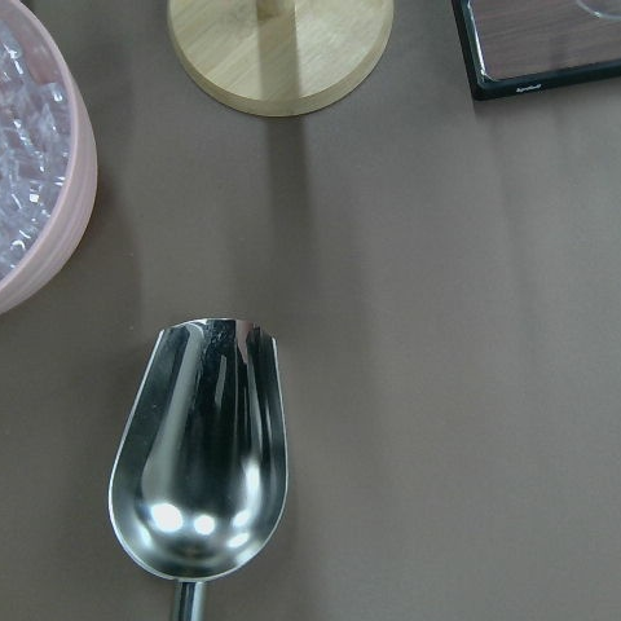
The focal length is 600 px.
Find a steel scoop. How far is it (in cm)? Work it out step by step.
Position in the image: (201, 472)
Opposite edges: (113, 470), (286, 470)
Span in the image = 286 − 113 = 173 px
Real span ≈ 9.5 cm
Depth = focal length × real span / span in the image = 600 × 9.5 / 173 = 32.9 cm
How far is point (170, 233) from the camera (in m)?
0.38
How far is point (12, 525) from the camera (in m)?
0.36
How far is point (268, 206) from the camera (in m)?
0.38
